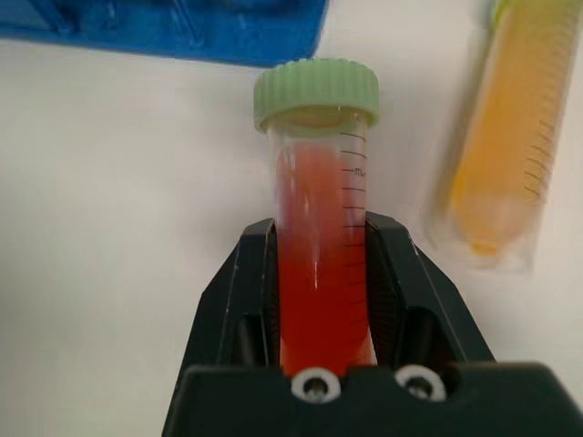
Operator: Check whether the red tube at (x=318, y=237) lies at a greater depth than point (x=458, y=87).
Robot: no
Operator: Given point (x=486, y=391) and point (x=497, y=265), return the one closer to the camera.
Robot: point (x=486, y=391)
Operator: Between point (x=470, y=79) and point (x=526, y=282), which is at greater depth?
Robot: point (x=470, y=79)
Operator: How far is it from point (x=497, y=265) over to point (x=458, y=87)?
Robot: 7.6 centimeters
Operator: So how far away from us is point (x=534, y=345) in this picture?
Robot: 11.8 centimeters
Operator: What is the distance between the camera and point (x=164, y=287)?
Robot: 13.6 centimeters
